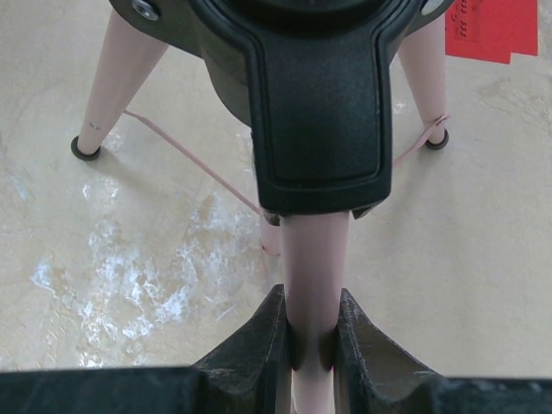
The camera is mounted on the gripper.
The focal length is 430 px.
Measured at the fingertips, my distance to the pink post at (313, 233) is 6.3 centimeters.
